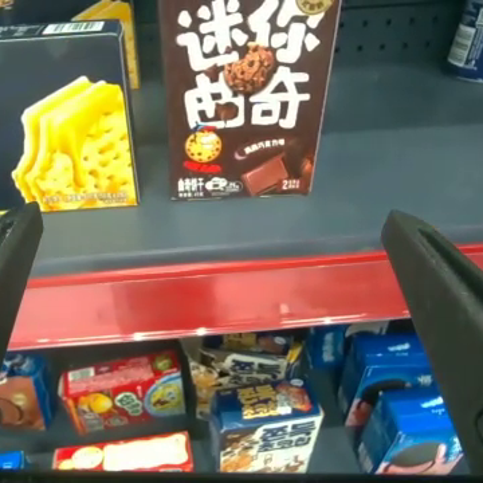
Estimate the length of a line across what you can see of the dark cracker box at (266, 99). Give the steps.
Real span ≈ 8.6 cm
Edges: (168, 99), (324, 99)
Span in pixels = 324 - 168 = 156 px
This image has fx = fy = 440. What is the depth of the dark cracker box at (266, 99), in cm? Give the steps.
Distance = focal length × real span / span in pixels = 440 × 8.6 / 156 = 24.3 cm
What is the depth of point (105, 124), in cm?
24.2
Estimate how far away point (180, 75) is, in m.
0.231
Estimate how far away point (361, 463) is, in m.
0.546
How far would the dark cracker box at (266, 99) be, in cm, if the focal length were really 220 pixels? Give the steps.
Distance = focal length × real span / span in pixels = 220 × 8.6 / 156 = 12.1 cm
